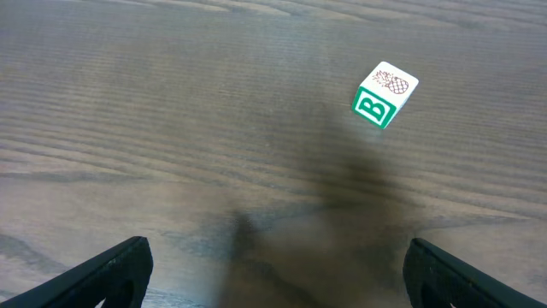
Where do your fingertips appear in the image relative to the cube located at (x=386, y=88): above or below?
below
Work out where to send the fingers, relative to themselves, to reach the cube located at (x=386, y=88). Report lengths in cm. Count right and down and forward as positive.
[8, -3, 12]
